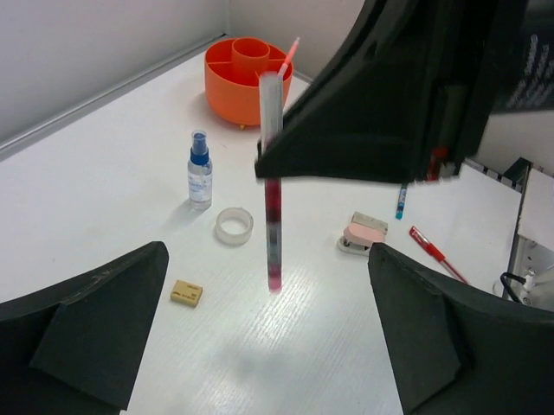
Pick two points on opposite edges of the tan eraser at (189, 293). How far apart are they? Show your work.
Physical size ~ 3.4 cm
Opposite edges: (172, 288), (199, 297)
Size in pixels = sqrt((199 - 172)**2 + (297 - 288)**2) = 28 px
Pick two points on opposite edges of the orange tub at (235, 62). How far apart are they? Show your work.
Physical size ~ 13.8 cm
Opposite edges: (221, 116), (252, 38)
Size in pixels = sqrt((252 - 221)**2 + (116 - 38)**2) = 84 px
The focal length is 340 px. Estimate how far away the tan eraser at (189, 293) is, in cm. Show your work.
Distance from the camera = focal length * physical size / size in pixels = 340 * 3.4 / 28 = 41.3 cm
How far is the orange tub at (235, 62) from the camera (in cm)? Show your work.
Distance from the camera = focal length * physical size / size in pixels = 340 * 13.8 / 84 = 55.9 cm
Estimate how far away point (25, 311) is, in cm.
7.3
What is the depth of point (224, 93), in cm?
53.8
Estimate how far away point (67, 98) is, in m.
0.58
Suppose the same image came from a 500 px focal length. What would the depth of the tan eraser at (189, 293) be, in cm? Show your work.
Distance from the camera = focal length * physical size / size in pixels = 500 * 3.4 / 28 = 60.7 cm
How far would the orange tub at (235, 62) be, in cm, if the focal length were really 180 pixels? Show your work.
Distance from the camera = focal length * physical size / size in pixels = 180 * 13.8 / 84 = 29.6 cm
